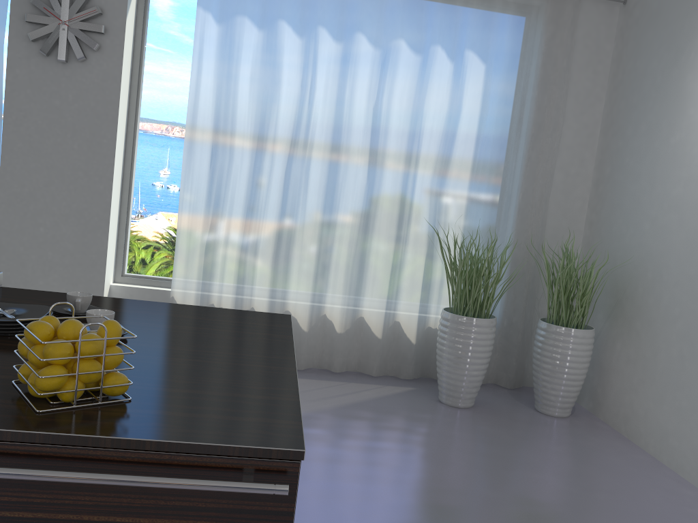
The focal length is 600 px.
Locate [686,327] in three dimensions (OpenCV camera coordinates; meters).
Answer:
(1.98, 0.39, 3.55)

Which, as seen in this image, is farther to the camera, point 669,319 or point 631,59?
point 631,59

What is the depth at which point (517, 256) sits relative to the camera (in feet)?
15.6

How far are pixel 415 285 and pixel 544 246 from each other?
99 cm

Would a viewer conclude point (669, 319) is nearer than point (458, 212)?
Yes

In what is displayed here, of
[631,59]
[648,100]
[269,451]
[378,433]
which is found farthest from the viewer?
[631,59]

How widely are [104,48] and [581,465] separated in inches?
159

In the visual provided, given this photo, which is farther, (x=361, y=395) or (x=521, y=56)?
(x=521, y=56)

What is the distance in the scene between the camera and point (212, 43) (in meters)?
4.27

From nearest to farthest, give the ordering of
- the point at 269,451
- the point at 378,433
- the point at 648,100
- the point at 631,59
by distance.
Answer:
1. the point at 269,451
2. the point at 378,433
3. the point at 648,100
4. the point at 631,59

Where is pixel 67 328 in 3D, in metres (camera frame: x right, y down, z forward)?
(-0.59, 0.14, 1.26)

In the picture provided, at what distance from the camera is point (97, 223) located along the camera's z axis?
426 cm

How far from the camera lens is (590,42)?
4.68 meters

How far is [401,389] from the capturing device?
445 centimetres

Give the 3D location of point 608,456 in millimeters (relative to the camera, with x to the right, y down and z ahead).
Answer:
(1556, 1172, 3627)

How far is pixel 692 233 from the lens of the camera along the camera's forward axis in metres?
3.58

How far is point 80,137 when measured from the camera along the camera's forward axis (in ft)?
13.7

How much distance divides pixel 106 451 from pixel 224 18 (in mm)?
3784

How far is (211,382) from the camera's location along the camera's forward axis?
1.47 metres

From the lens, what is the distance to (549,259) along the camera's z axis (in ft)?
15.9

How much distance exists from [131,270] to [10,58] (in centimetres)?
165

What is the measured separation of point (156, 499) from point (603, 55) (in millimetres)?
4739

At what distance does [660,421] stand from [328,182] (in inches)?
106
